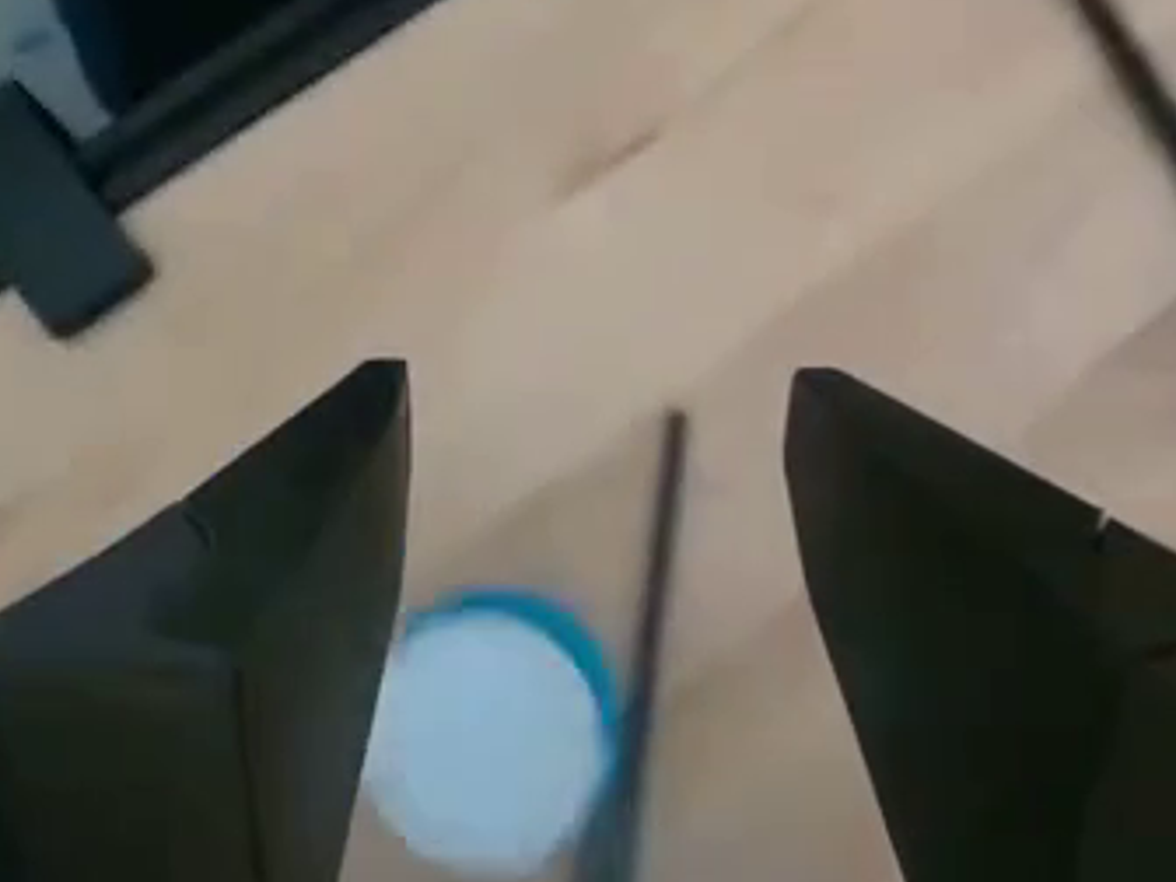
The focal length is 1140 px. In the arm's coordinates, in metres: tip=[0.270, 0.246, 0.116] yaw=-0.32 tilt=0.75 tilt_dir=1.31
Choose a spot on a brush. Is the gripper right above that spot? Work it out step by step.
Brush: at (652, 607)
Spot straight below the gripper: (595, 626)
Gap right in the image ~ 0.010 m
Gap up in the image ~ 0.003 m
Image right, in the arm's axes = (cos(yaw), sin(yaw)) = (cos(-0.32), sin(-0.32)) = (0.949, -0.315)
Image up, in the arm's axes = (-sin(yaw), cos(yaw)) = (0.315, 0.949)
Move = gap right * image right + gap up * image up = 0.010 * (0.949, -0.315) + 0.003 * (0.315, 0.949) = (0.010, 0.000) m
Goal = tip + move = (0.270, 0.246) + (0.010, 0.000) = (0.280, 0.246) m
Length of the move = sqrt(0.010**2 + 0.000**2) = 0.010 m
Lined up (within 0.02 m)? 0.010 < 0.02, so yes
